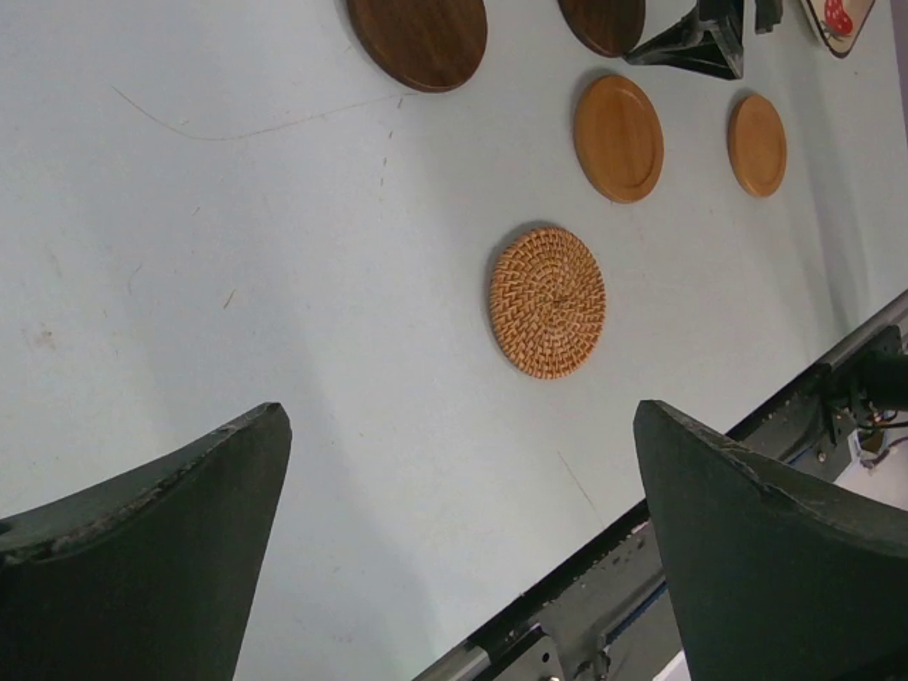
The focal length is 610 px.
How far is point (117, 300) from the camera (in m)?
0.255
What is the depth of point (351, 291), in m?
0.317
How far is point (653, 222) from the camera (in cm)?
46.5
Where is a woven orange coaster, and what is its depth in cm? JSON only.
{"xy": [546, 283], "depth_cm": 39.4}
